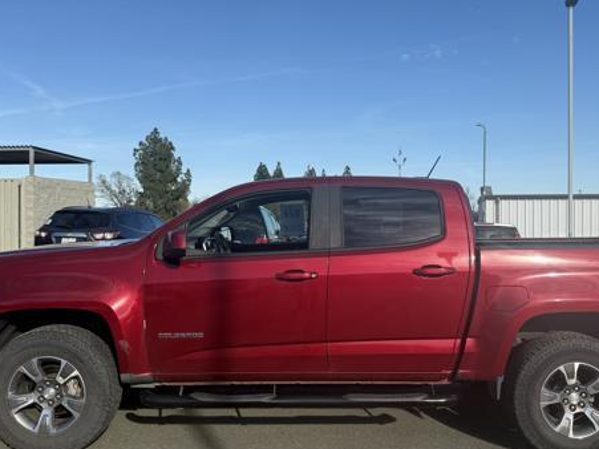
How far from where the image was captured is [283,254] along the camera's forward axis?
396 centimetres

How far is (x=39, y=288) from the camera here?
12.9 ft

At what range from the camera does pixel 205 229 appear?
13.7ft

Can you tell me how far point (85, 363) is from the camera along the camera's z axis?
392 centimetres

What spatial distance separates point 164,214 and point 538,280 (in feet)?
149

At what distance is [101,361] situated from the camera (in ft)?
12.9

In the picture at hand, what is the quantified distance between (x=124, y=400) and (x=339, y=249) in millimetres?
2481

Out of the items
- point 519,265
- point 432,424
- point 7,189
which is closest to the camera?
point 519,265

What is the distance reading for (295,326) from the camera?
12.7 feet

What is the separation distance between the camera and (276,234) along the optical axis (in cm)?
424

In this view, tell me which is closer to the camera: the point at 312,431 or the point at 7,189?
the point at 312,431

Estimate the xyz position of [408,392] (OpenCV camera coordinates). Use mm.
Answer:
(783, 1205, 3966)

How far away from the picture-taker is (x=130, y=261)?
3994 millimetres

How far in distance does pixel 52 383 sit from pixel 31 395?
0.17 m

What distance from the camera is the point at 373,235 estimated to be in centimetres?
400

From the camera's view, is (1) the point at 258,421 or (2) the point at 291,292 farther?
(1) the point at 258,421

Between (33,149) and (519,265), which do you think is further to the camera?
(33,149)

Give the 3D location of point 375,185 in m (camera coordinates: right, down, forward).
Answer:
(0.57, -0.30, 4.16)

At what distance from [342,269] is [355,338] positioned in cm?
50

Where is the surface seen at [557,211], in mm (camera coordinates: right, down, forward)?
(7504, -364, 15833)

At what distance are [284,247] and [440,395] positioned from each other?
154cm

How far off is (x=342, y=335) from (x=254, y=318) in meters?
0.63

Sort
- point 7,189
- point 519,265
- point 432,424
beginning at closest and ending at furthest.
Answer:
point 519,265, point 432,424, point 7,189
